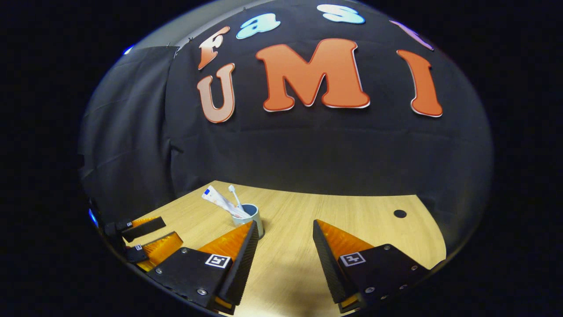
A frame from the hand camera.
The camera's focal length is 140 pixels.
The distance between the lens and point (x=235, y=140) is 555 mm.
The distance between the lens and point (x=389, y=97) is 299 mm.
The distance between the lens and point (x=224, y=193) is 671 mm.
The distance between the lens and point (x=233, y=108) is 505 mm.
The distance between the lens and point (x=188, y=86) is 522 mm.
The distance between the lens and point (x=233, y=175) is 656 mm.
